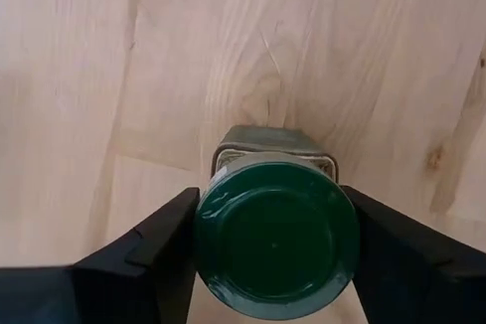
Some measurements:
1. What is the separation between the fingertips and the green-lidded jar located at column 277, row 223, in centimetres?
About 3.0 centimetres straight-line.
